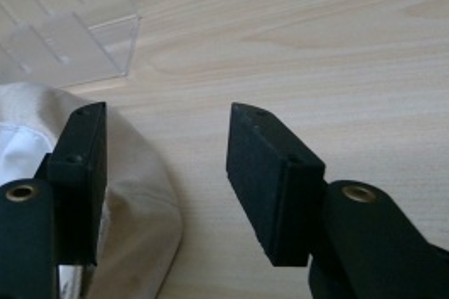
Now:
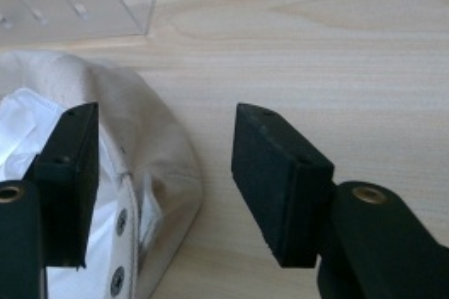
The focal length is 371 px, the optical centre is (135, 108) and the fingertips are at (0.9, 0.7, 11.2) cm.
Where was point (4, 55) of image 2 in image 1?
out of view
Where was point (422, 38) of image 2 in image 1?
[389, 48]
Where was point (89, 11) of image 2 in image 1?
[72, 60]
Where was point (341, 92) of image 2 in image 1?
[316, 108]
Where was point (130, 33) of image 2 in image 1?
[110, 76]
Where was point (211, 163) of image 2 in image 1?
[192, 193]
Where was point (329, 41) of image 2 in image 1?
[299, 62]
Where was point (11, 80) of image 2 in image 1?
out of view
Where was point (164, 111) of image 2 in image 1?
[139, 140]
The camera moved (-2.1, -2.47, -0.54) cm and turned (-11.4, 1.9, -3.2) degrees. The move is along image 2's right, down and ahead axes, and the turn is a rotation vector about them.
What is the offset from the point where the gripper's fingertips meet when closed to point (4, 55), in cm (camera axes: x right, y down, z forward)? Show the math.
Same point in image 1: out of view, so can't triangulate
Estimated depth ≈ 21.1 cm
Right of the camera = (x - centre x) × depth / focal length = (4 - 135) × 21.1 / 371 = -7.5 cm
Down from the camera = (y - centre y) × depth / focal length = (55 - 108) × 21.1 / 371 = -3.0 cm
From the fingertips = (right, down, depth) - fingertips = (-7.5, -3.0, 21.1) - (0.9, 0.7, 11.2) = (-8.4, -3.7, 9.9) cm
Is that point where the fingertips would close? no
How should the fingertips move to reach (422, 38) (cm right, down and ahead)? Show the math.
Same point in image 1: (389, 48)
Lens distortion: small
Without the rotation = (389, 48) rotated by (11.4, -1.9, 3.2) degrees = (388, -14)
Shift in y = -14 - 38 = -52 px
Pixels from centre = -14 - 108 = -122 px
Depth = (focal length × move down - pixels from centre × move ahead) / shift = (371 × (-2.47) - (-122) × (-0.54)) / (-52) = (-916.37 - 65.88) / (-52) = -982.25 / (-52) = 18.9 cm
Right of the camera ≈ 14.8 cm
Down from the camera ≈ -3.6 cm
From the fingertips = (right, down, depth) - fingertips = (14.8, -3.6, 18.9) - (0.9, 0.7, 11.2) = (13.9, -4.3, 7.7) cm
Is that point where the fingertips would close? no
